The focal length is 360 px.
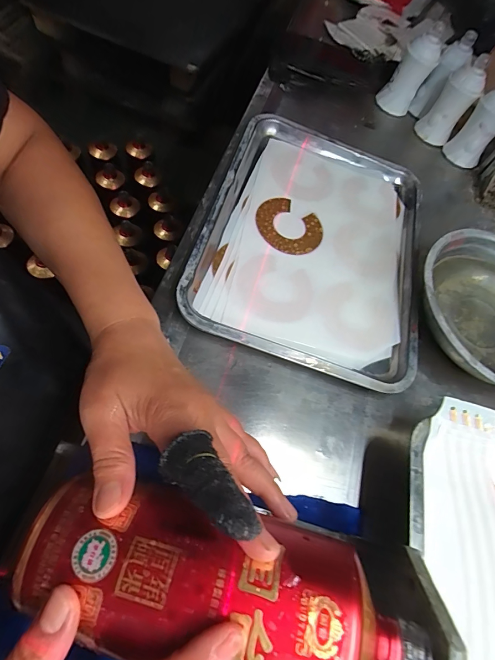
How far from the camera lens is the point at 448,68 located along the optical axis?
1.846 feet

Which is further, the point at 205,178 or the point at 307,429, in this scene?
the point at 205,178

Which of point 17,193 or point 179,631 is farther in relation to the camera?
point 17,193

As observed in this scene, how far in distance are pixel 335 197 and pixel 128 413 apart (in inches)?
15.57

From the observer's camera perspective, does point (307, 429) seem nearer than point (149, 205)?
Yes

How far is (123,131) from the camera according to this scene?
1612 millimetres

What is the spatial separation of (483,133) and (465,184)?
7.3 cm

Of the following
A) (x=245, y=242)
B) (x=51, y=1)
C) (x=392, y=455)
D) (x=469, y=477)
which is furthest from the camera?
(x=51, y=1)

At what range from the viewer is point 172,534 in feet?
0.593

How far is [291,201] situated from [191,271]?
17.9 cm

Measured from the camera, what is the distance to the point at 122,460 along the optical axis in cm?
19.7

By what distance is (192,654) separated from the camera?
0.149 m

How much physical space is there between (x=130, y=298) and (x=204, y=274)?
0.411 ft

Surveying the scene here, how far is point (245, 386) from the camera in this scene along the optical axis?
0.345 meters

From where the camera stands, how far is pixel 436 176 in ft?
1.976

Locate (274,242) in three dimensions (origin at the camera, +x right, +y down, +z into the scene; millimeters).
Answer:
(32, -103, 426)

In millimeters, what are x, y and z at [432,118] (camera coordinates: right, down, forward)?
(303, -347, 594)

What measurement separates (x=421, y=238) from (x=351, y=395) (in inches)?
16.27

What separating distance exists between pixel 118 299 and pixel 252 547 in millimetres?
183

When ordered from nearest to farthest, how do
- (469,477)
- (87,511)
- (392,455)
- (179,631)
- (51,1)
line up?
(179,631)
(87,511)
(469,477)
(392,455)
(51,1)

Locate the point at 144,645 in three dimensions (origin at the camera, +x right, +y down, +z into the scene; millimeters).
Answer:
(-47, 143, 164)

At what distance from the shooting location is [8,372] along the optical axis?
293 millimetres

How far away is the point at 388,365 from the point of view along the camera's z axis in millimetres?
388
